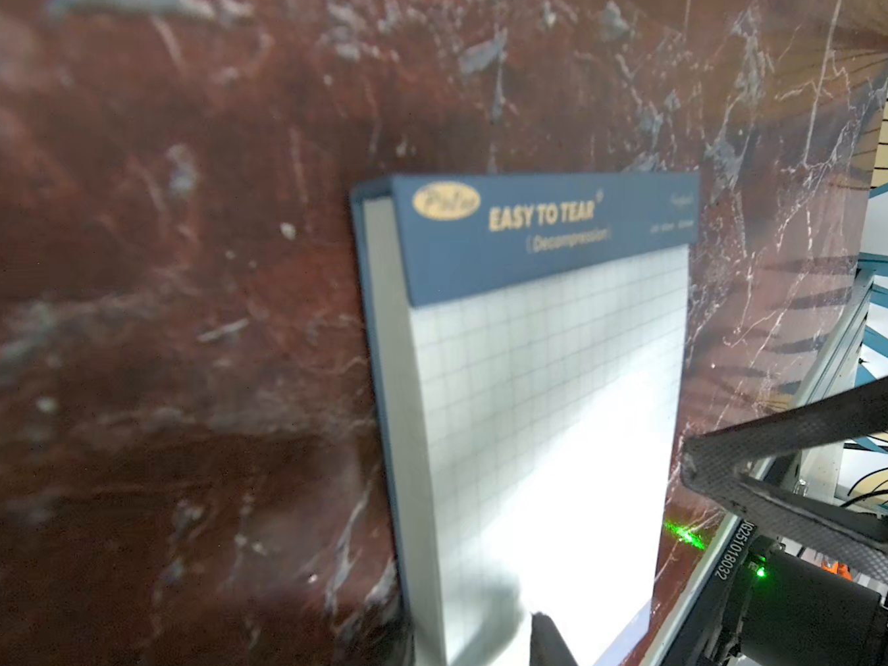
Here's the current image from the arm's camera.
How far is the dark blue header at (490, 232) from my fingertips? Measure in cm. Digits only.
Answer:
7.7
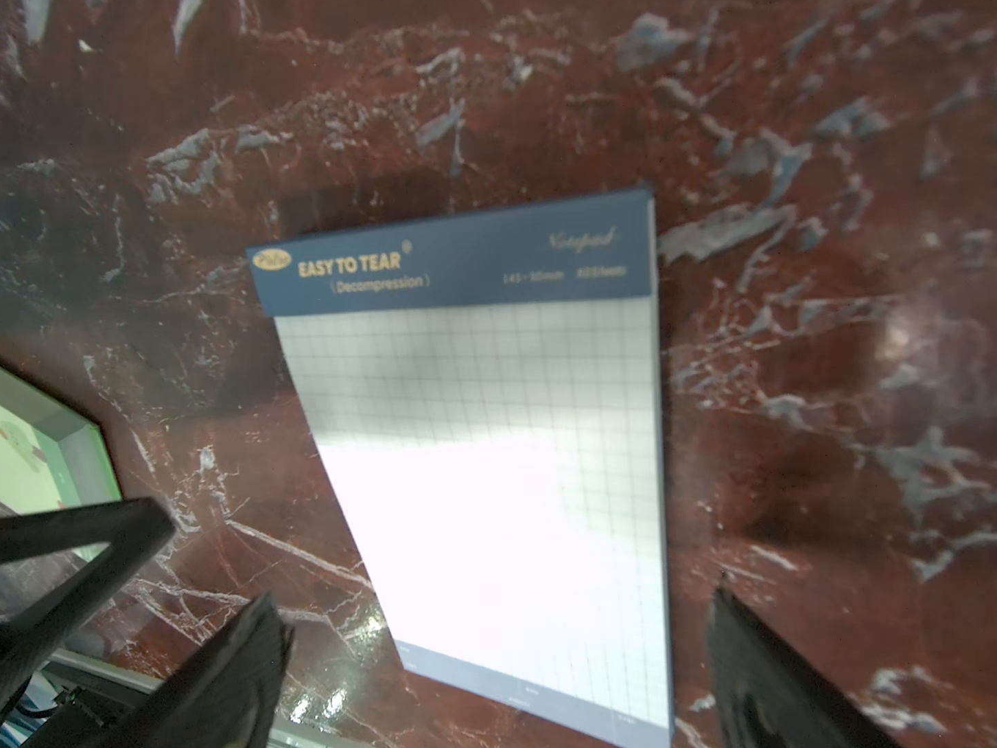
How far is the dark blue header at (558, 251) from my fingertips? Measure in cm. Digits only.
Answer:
7.0
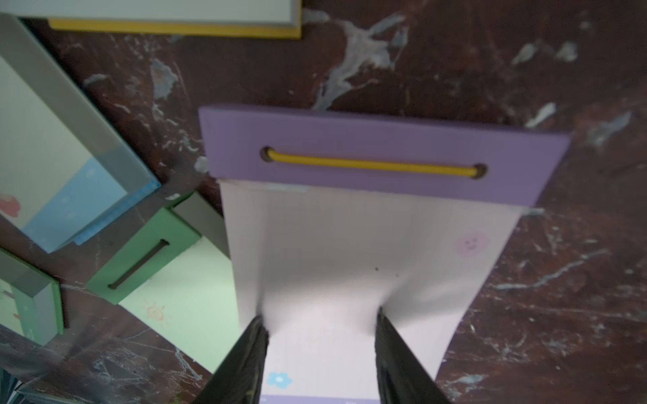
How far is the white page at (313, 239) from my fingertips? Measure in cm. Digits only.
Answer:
3.9
